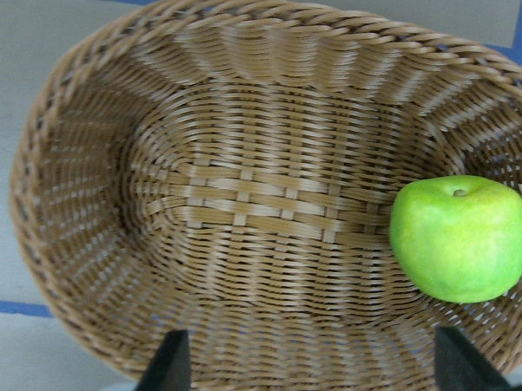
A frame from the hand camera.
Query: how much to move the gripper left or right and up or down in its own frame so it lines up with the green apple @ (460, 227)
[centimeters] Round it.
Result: right: 9, up: 3
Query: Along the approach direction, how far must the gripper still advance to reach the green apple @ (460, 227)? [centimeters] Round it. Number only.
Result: 8
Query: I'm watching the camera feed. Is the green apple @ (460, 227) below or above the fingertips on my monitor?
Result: above
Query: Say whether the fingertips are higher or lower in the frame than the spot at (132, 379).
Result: higher
